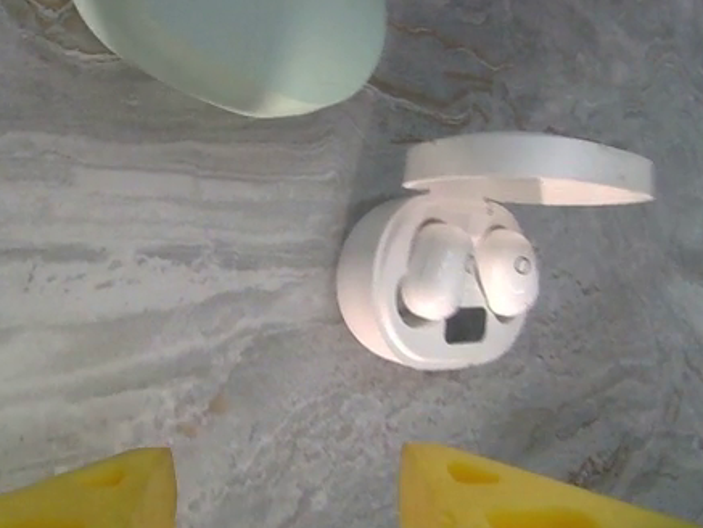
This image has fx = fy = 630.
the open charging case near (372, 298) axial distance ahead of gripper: 0.047 m
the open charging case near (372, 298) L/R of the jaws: right
